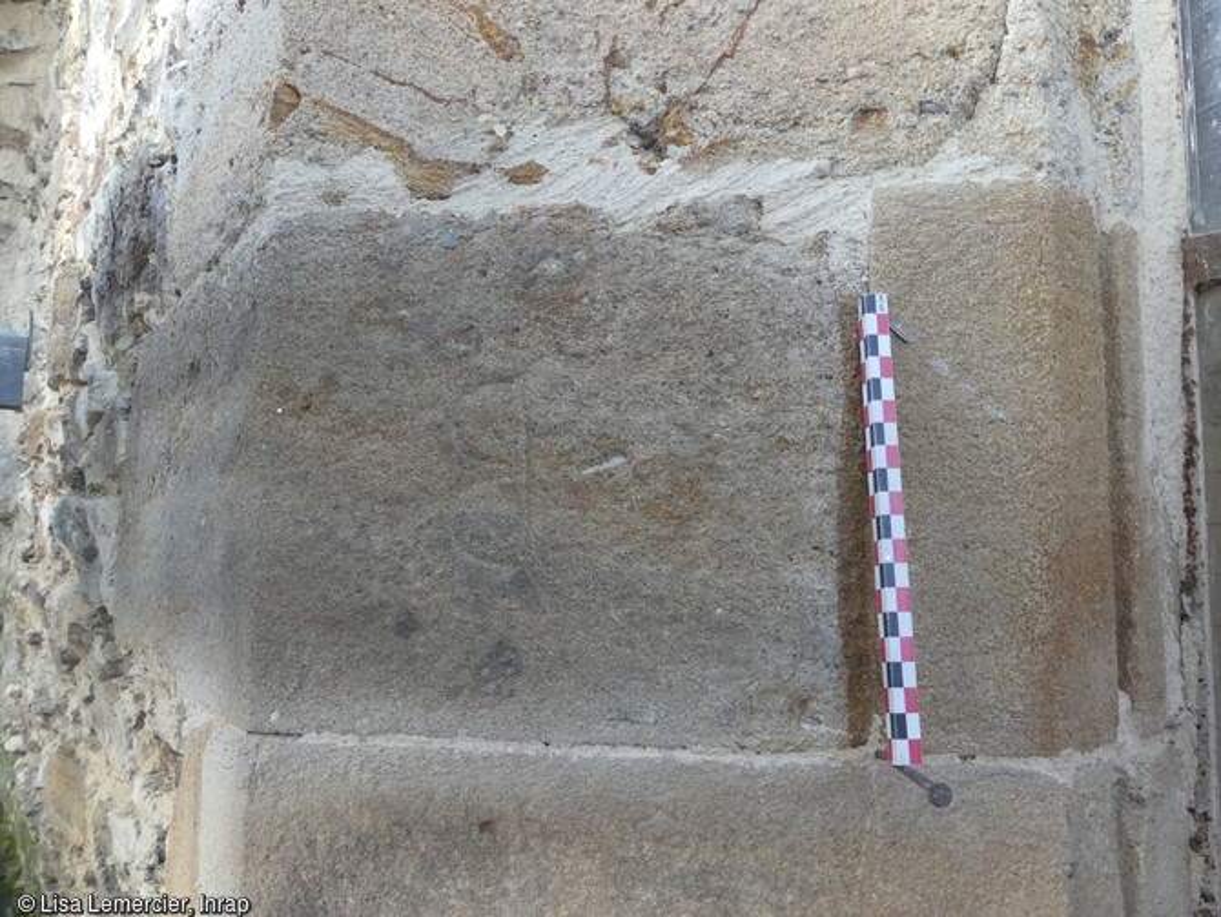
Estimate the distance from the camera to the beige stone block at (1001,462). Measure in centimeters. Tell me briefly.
70.5 centimetres from the camera.
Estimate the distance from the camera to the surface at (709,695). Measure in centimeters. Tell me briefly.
71.0 centimetres from the camera.
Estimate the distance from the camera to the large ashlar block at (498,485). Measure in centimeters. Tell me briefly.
72.4 centimetres from the camera.
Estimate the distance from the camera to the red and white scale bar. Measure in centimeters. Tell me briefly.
70.1 centimetres from the camera.
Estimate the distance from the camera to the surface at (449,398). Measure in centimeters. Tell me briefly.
72.8 centimetres from the camera.
